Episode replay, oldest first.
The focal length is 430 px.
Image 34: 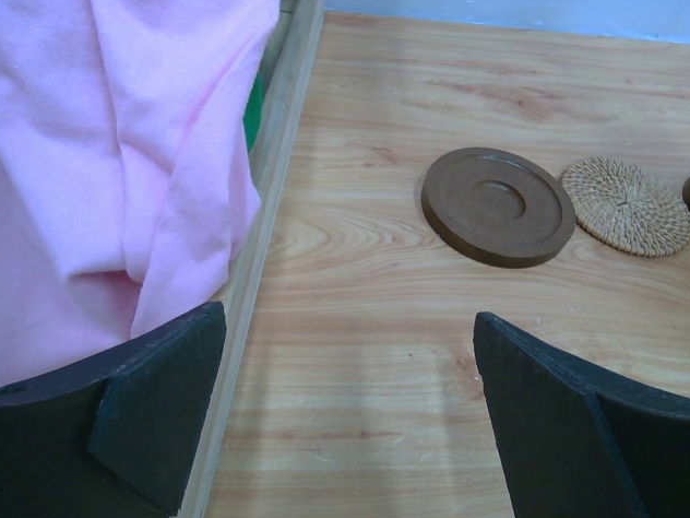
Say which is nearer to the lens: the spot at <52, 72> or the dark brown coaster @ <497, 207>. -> the spot at <52, 72>
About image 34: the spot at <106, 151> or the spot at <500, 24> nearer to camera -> the spot at <106, 151>
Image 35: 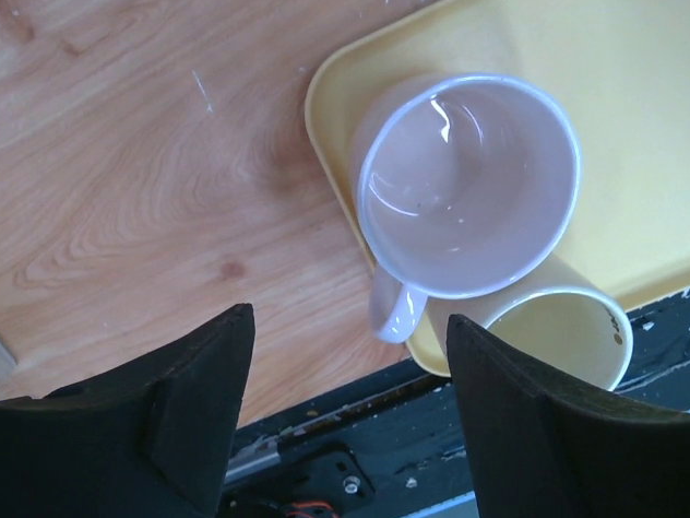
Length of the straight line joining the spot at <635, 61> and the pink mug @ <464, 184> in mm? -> around 111 millimetres
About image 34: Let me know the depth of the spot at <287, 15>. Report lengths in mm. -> around 379 millimetres
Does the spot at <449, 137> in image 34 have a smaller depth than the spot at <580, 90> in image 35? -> nope
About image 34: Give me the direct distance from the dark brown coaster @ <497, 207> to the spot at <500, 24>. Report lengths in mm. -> around 309 millimetres
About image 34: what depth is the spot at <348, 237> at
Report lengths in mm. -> around 285 millimetres
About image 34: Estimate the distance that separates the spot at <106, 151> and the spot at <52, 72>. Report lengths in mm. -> around 33 millimetres
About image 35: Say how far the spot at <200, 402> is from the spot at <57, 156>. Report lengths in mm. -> around 208 millimetres
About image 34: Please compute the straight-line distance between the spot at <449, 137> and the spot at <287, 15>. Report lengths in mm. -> around 181 millimetres
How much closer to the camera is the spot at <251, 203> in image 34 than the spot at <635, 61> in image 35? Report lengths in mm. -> 38 millimetres
